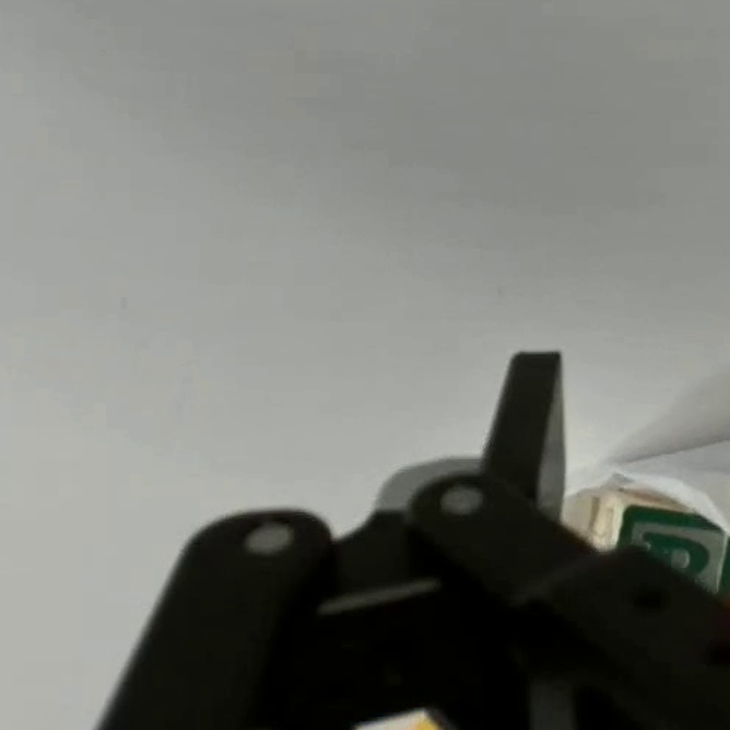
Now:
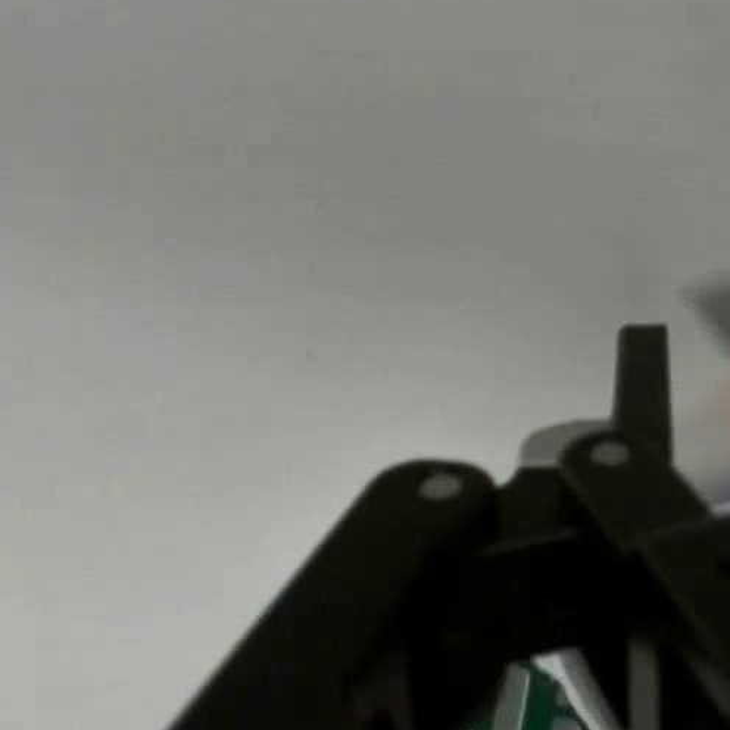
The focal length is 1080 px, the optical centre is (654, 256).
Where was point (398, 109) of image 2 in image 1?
[603, 105]
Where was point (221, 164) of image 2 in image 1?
[470, 140]
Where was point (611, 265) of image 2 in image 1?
out of view
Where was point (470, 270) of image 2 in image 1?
[631, 228]
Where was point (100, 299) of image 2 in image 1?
[358, 240]
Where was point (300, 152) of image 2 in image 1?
[528, 133]
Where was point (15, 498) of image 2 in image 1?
[248, 403]
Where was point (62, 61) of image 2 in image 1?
[378, 60]
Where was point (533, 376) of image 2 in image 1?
[663, 315]
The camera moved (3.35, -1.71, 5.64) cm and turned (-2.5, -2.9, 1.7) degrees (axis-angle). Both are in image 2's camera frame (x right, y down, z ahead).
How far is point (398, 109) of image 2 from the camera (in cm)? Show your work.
In image 1: (603, 105)
Lens distortion: small
Corrected for the turn = (603, 105) rotated by (2.5, 2.9, -1.7) degrees = (652, 58)
Disparity in x = 652 − 398 = 254 px
Pixels from centre = 652 − 654 = -2 px
Depth = (focal length × move right − pixels from centre × move ahead) / disparity = (1080 × 3.35 − (-2) × 5.64) / 254 = (3618 − (-11.28)) / 254 = 3629.28 / 254 = 14.3 cm
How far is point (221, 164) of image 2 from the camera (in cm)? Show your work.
In image 1: (470, 140)
Lens distortion: small
Corrected for the turn = (470, 140) rotated by (2.5, 2.9, -1.7) degrees = (521, 98)
Disparity in x = 521 − 221 = 300 px
Pixels from centre = 521 − 654 = -133 px
Depth = (focal length × move right − pixels from centre × move ahead) / disparity = (1080 × 3.35 − (-133) × 5.64) / 300 = (3618 − (-750.12)) / 300 = 4368.12 / 300 = 14.6 cm
